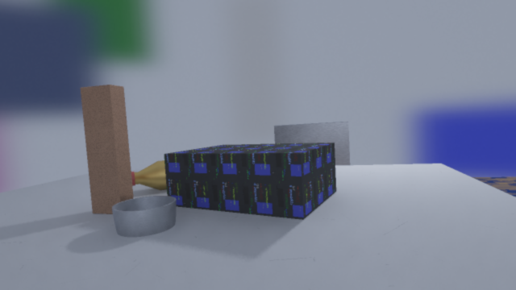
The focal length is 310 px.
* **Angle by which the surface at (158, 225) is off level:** 83 deg
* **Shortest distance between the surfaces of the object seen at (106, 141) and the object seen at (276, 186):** 2in
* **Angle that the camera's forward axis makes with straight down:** 86 deg
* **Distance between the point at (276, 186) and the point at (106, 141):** 11in
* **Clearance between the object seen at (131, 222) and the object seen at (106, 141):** 2in
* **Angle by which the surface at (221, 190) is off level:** 90 deg
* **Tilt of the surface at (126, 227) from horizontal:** 83 deg
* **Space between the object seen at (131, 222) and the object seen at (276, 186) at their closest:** 2in
